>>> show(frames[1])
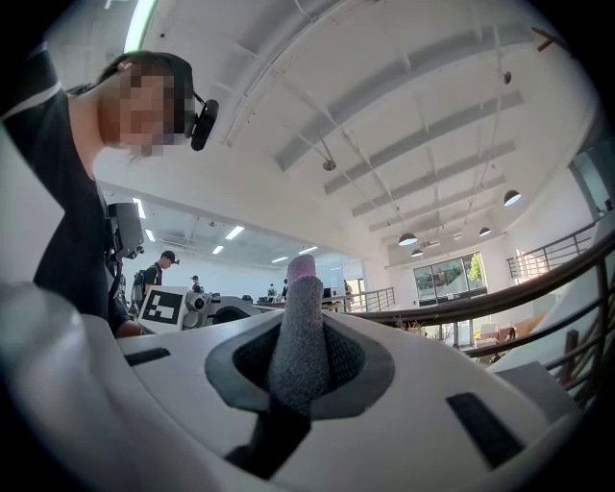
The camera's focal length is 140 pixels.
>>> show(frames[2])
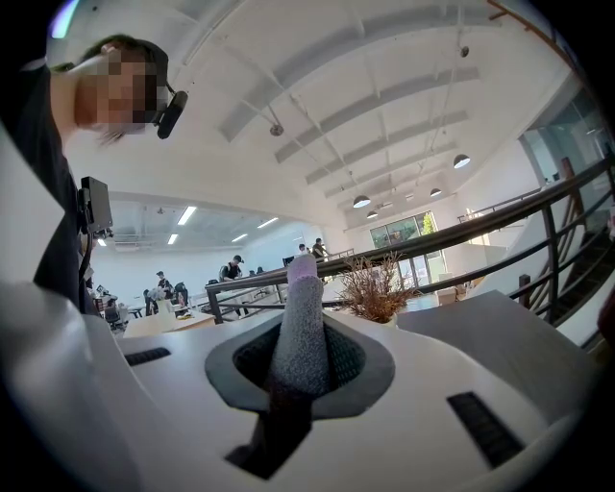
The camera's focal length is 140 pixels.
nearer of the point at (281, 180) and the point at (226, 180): the point at (226, 180)
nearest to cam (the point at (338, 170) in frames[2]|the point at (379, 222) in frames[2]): the point at (338, 170) in frames[2]
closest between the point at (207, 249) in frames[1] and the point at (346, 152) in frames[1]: the point at (346, 152) in frames[1]
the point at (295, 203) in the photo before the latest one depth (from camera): 3.02m
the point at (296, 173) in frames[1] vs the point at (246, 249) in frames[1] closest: the point at (296, 173) in frames[1]
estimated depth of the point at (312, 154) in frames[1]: 2.53m
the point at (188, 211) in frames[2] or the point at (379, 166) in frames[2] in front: the point at (188, 211) in frames[2]
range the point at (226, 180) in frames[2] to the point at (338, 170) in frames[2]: 3.67m
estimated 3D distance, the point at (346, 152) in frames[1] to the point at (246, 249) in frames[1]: 5.50m
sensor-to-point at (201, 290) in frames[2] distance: 5.24m
